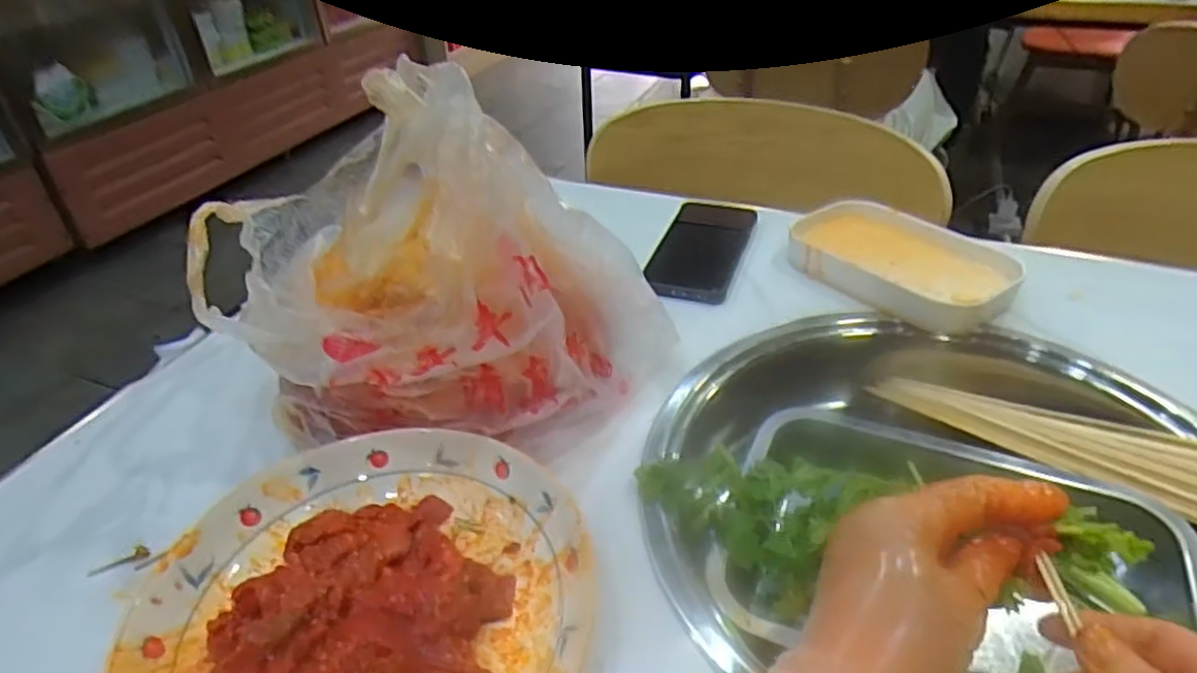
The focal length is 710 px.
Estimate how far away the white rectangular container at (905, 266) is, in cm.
64.1
